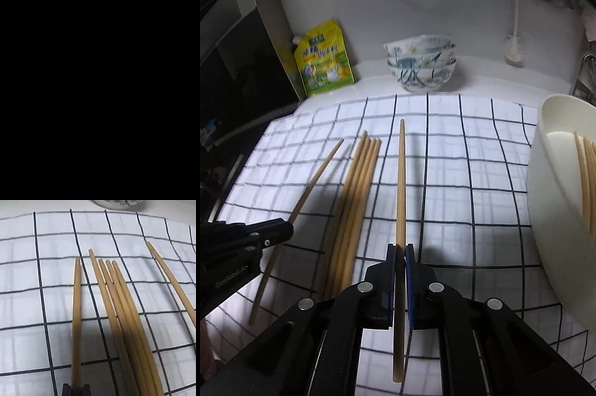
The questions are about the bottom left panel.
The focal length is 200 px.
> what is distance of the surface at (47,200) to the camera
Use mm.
Close to 292mm.
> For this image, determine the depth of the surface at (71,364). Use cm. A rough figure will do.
Its depth is about 14cm.
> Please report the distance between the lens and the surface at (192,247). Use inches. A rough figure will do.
Depth: 11in.
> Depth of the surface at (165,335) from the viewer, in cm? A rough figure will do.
Close to 18cm.
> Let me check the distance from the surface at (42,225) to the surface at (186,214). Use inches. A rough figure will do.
Roughly 13in.
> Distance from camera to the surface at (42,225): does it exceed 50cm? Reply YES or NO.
NO
